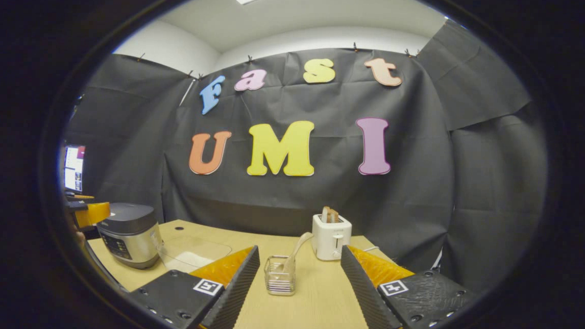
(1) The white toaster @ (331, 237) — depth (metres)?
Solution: 0.501 m
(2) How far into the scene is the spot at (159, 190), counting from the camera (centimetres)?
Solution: 100.0 cm
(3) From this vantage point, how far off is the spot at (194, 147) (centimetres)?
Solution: 103.9 cm
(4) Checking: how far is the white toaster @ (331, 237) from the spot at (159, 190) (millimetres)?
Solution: 1287 mm
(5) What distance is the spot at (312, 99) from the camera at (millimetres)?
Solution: 875 mm
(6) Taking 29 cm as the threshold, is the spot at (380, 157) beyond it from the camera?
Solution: yep
